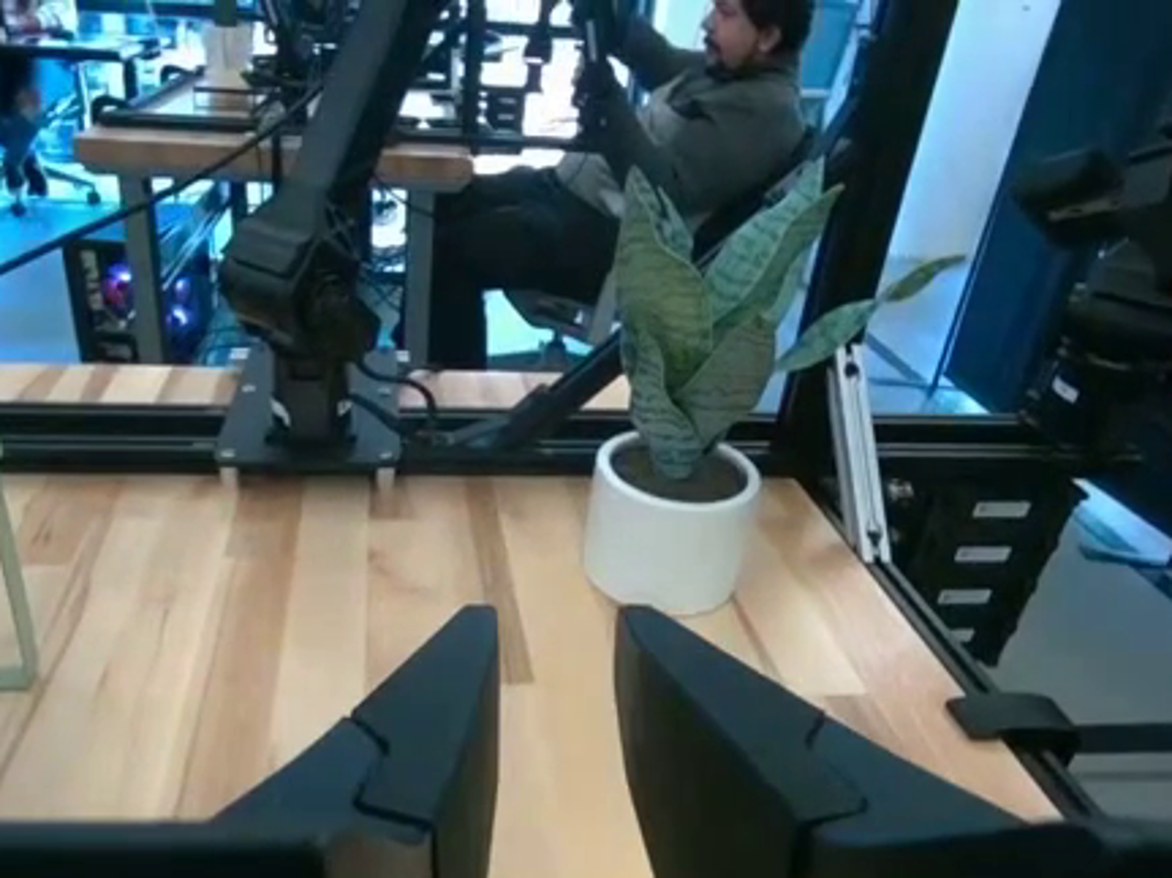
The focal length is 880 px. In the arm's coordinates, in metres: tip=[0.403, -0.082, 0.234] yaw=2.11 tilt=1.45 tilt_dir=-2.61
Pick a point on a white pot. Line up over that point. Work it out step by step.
White pot: at (667, 545)
Spot straight below the gripper: below the image
Offset right in the image ≈ 0.096 m
Offset up in the image ≈ 0.334 m
Image right, in the arm's axes = (cos(yaw), sin(yaw)) = (cos(2.11), sin(2.11)) = (-0.513, 0.858)
Image up, in the arm's axes = (-sin(yaw), cos(yaw)) = (-0.858, -0.513)
Move = offset right × image right + offset up × image up = 0.096 × (-0.513, 0.858) + 0.334 × (-0.858, -0.513) = (-0.336, -0.089) m
Goal = tip + move = (0.403, -0.082) + (-0.336, -0.089) = (0.067, -0.171) m
Length of the move = √((-0.336)² + (-0.089)²) = 0.348 m
Already lined up (within 0.02 m)? 0.348 ≥ 0.02, so no
